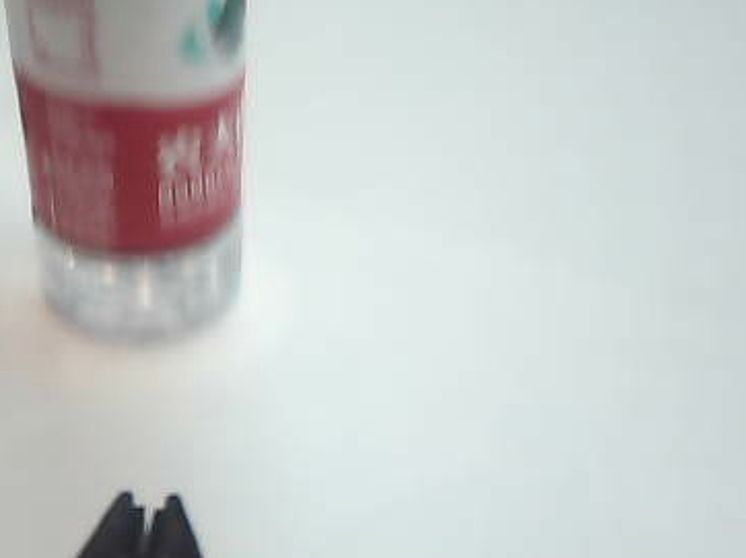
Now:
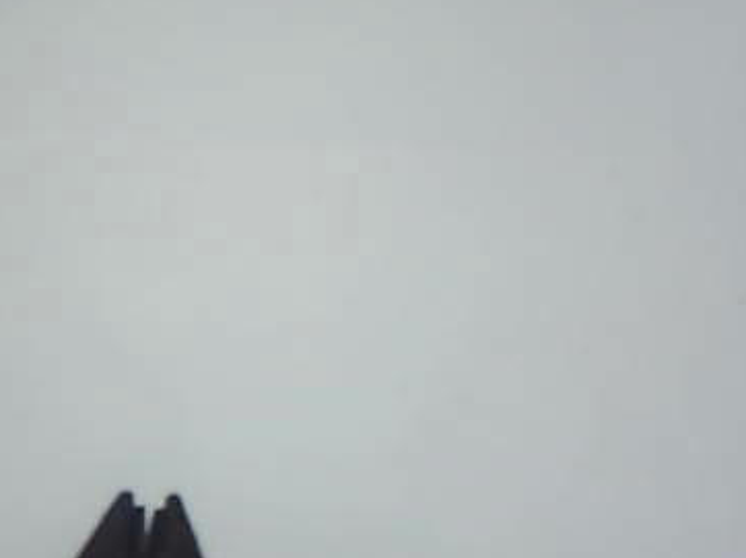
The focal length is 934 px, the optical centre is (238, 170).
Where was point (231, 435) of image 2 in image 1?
out of view
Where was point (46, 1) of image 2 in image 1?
[494, 102]
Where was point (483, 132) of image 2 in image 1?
out of view
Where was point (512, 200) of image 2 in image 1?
out of view
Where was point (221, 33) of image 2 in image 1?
[695, 185]
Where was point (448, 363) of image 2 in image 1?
out of view
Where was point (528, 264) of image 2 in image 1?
out of view
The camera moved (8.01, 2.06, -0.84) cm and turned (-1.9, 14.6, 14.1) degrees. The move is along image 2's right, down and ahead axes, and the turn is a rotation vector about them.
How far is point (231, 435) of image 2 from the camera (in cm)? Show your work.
Same point in image 1: out of view, so can't triangulate
Estimated depth ≈ 23.6 cm
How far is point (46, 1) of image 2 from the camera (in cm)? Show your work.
Same point in image 1: (494, 102)
Lens distortion: small
Without the rotation = (494, 102) rotated by (1.9, -14.6, -14.1) degrees = (226, 44)
Parallax in x = 226 − 46 = 180 px
Pixels from centre = 226 − 238 = -12 px
Depth = (focal length × move right − pixels from centre × move ahead) / parallax = (934 × 8.01 − (-12) × (-0.84)) / 180 = (7481.34 − 10.08) / 180 = 7471.26 / 180 = 41.5 cm
